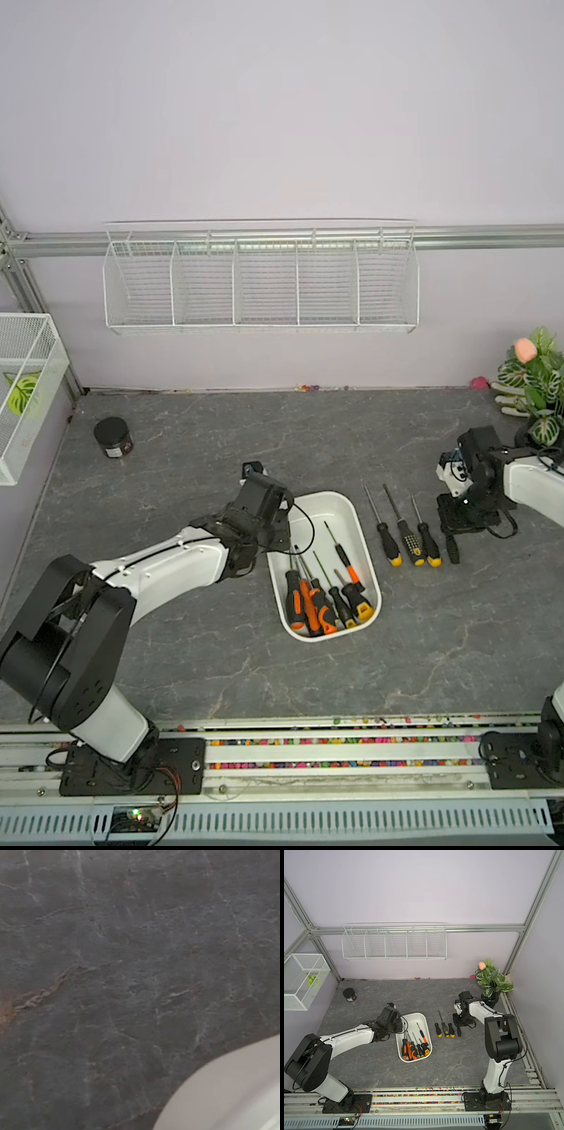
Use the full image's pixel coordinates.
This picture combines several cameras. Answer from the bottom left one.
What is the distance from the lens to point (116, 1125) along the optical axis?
15.6 centimetres

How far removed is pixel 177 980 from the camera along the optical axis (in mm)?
166

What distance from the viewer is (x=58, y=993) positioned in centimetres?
15.7

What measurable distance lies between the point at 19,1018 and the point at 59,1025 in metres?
0.015

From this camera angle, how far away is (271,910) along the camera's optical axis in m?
0.177

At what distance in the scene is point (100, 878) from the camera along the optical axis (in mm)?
165

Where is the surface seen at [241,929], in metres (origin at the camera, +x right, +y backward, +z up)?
(0.046, -0.173, 0.026)

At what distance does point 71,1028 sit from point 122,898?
5.5cm

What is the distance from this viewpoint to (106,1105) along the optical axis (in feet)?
0.511

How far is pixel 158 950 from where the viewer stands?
166mm

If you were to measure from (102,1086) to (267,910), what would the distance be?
0.102 m

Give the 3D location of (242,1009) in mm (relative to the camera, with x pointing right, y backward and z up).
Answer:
(44, -169, -7)

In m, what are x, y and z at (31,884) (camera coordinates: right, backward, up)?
(-0.045, -0.160, 0.041)

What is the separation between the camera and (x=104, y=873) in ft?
0.544

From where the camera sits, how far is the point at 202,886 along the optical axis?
0.566ft
